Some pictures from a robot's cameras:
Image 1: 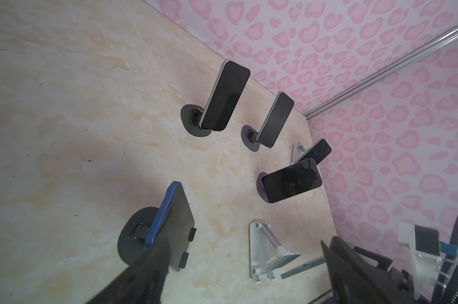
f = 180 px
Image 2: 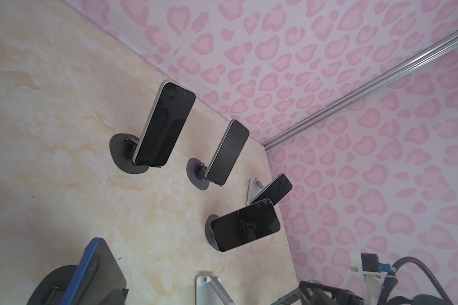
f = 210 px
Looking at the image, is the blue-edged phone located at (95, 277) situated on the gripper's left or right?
Confirmed: left.
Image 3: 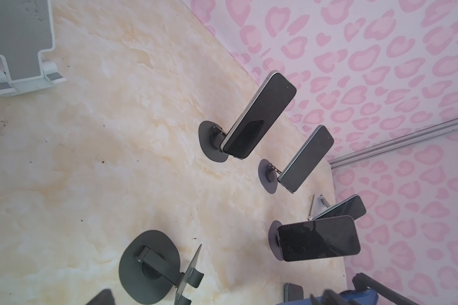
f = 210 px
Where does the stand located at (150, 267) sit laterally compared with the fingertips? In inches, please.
That's 3.2 inches left.
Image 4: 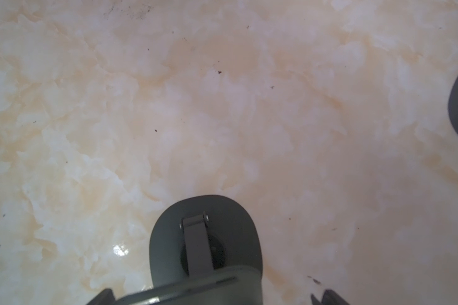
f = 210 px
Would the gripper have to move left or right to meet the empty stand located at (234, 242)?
Right, no doubt.
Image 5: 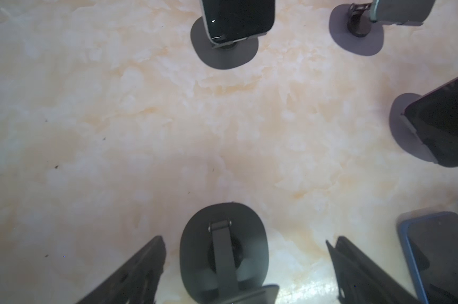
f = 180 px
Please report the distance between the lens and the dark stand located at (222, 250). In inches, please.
Its depth is about 5.9 inches.
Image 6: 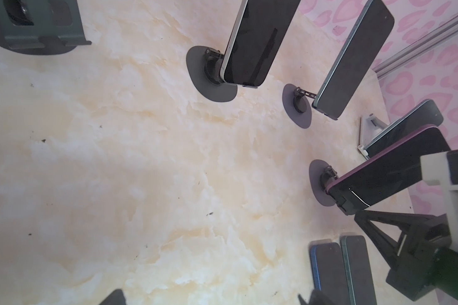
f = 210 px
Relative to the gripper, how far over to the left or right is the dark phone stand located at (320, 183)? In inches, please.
Just about 7.8 inches right.
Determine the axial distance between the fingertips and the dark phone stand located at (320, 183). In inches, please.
About 10.9 inches along the axis.
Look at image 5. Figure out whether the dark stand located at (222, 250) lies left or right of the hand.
Left!
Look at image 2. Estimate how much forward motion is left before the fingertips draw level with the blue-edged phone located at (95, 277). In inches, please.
3.1 inches from the fingertips.
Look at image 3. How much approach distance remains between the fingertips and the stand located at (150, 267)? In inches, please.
The stand located at (150, 267): 5.3 inches.
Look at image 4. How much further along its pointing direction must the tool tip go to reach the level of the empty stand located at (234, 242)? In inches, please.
It's 2.3 inches.
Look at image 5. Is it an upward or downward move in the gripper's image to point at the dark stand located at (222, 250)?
Direction: down.
